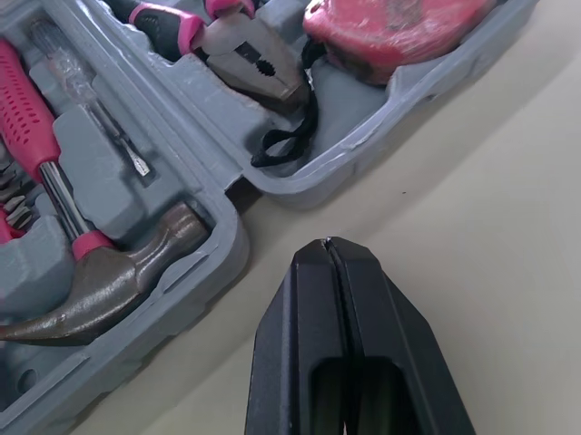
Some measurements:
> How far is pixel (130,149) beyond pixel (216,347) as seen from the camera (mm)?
My estimate is 27 mm.
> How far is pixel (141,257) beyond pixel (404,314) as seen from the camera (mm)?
My estimate is 44 mm.
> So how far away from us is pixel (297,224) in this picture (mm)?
Estimated at 118 mm.
